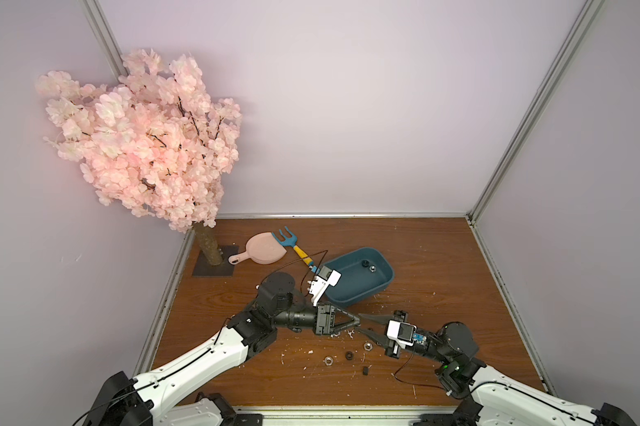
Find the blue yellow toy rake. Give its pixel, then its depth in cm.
(288, 239), 114.8 cm
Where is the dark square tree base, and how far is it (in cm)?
(226, 268), 107.3 cm
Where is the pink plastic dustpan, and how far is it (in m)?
(262, 248), 1.135 m
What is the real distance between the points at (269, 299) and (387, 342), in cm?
26.5
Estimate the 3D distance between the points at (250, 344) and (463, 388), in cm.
42.7
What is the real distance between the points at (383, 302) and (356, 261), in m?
0.177
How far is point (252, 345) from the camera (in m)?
0.557
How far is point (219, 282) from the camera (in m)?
1.049
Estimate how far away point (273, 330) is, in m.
0.591
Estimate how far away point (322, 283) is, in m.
0.657
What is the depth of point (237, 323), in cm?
57.8
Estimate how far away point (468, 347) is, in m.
0.565
